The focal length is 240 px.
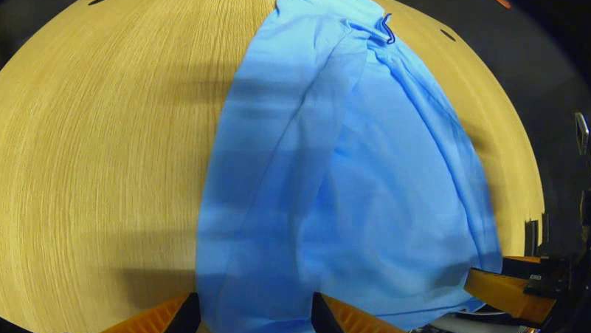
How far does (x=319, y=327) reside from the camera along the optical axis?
0.342 feet

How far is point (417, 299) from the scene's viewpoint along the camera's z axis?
0.16 meters

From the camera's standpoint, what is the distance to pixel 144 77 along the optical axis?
16.5 cm

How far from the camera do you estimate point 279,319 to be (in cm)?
12.6

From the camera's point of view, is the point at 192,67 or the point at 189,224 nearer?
the point at 189,224

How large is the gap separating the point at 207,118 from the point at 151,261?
0.12m

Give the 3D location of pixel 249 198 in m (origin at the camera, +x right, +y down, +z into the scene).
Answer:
(-0.030, 0.023, 0.150)

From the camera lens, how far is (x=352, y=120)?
185mm

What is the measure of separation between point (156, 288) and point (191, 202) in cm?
7.2

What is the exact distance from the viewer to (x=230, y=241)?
140 mm

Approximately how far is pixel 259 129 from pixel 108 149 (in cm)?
11.7

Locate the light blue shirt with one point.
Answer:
(347,174)

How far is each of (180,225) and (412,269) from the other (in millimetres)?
183

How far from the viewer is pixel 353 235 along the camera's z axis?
0.16 metres

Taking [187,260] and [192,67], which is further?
[192,67]

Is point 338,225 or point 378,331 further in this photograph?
point 338,225

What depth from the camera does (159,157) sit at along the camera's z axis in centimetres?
14.6

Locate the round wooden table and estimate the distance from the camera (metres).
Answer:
(80, 152), 0.129 metres

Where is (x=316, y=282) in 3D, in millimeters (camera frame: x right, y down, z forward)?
(17, 86, 139)
